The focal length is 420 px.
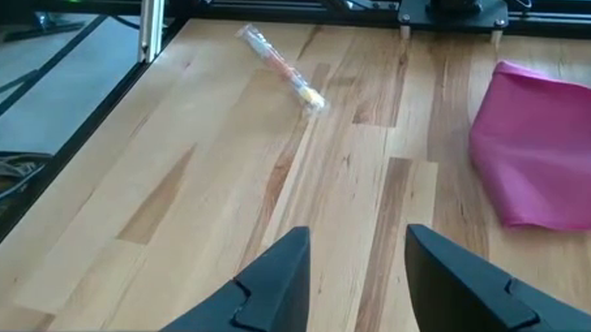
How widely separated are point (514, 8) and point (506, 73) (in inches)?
6.34

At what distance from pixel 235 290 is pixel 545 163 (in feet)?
1.096

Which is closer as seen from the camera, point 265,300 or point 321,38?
point 265,300

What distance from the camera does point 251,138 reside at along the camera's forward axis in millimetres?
428

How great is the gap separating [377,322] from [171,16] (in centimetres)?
50.3

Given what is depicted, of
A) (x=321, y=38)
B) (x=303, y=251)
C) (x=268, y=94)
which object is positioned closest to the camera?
(x=303, y=251)

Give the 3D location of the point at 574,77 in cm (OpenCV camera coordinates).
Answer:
(29.6, -9.4, 42.7)

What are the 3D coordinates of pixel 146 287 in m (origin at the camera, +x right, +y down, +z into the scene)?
(-0.113, 0.093, 0.332)

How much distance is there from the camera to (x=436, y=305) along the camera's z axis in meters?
0.082

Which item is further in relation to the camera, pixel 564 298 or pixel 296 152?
pixel 296 152

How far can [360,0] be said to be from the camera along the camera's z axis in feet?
1.743

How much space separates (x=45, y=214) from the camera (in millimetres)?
395

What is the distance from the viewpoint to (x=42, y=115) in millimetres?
1883

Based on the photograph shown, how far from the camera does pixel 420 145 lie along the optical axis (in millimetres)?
391

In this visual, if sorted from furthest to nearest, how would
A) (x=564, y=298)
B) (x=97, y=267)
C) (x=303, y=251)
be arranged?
1. (x=97, y=267)
2. (x=564, y=298)
3. (x=303, y=251)

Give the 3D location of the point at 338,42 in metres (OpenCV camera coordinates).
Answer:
(0.054, -0.154, 0.526)

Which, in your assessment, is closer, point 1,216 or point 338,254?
point 338,254

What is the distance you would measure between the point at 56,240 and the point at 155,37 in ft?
0.949

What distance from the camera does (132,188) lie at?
1.324 ft

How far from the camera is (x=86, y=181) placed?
1.366 ft

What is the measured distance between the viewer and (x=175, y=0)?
58.6 cm

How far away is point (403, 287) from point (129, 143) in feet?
1.006

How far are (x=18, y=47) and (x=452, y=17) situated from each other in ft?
8.188
